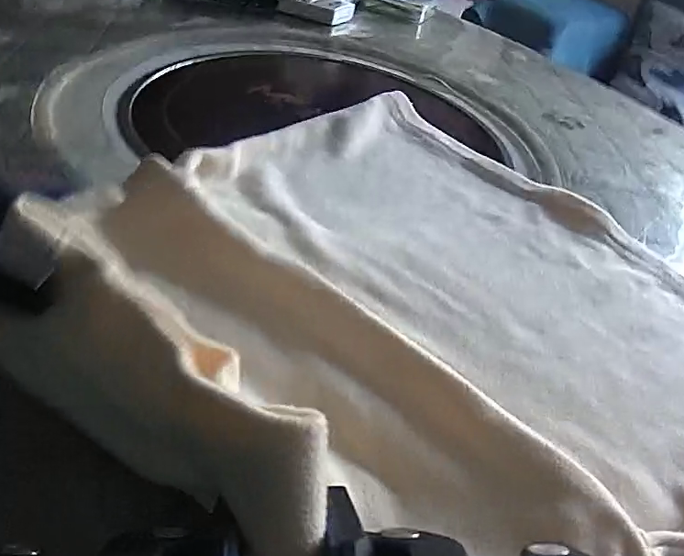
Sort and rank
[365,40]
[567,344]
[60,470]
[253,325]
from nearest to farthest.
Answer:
1. [60,470]
2. [253,325]
3. [567,344]
4. [365,40]

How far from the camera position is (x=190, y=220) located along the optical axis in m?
0.250

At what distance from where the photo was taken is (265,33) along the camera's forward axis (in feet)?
1.687

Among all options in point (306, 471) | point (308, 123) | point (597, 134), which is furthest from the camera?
point (597, 134)

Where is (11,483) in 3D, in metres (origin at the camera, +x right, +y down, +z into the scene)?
(-0.093, 0.057, 0.170)

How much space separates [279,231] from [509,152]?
0.660 ft

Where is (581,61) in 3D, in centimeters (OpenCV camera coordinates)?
(59.8, -54.0, 156.1)

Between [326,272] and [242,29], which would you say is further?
[242,29]

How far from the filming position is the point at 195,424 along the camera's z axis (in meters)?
0.136

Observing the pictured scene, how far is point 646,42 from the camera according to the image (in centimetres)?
170.1

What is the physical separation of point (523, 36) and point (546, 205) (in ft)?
3.832

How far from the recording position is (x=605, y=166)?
44.2 cm

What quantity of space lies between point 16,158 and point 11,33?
207 millimetres

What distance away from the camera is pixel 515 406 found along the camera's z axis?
231 millimetres

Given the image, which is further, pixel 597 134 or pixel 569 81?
pixel 569 81

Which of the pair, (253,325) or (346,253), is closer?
(253,325)

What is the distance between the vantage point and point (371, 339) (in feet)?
0.718

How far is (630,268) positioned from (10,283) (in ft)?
0.922

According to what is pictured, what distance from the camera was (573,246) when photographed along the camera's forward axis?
330mm

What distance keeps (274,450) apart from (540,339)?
0.571 ft

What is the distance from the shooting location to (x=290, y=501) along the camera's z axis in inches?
4.43

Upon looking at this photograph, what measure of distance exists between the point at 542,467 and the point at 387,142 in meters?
0.245

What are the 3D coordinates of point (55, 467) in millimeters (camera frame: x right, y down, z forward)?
(-82, 53, 177)
